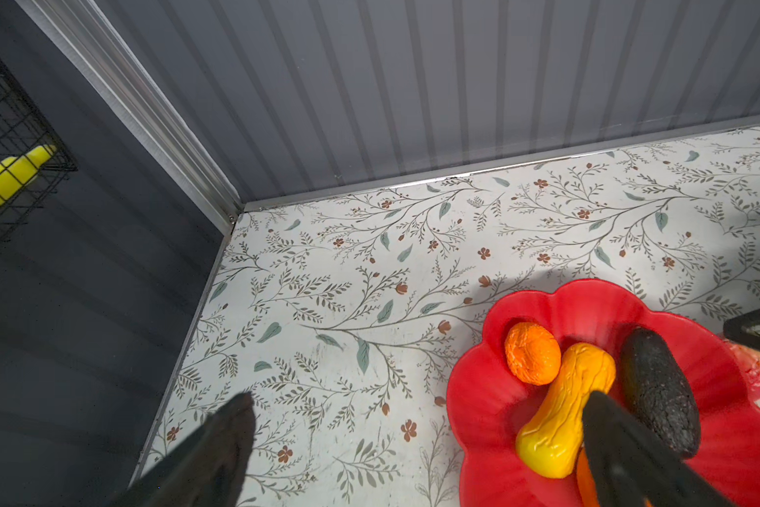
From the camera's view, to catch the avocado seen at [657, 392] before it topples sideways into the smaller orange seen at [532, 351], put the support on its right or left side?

left

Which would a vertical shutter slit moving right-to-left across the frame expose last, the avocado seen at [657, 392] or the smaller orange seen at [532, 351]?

the smaller orange

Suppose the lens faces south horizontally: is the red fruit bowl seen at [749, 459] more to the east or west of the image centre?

west

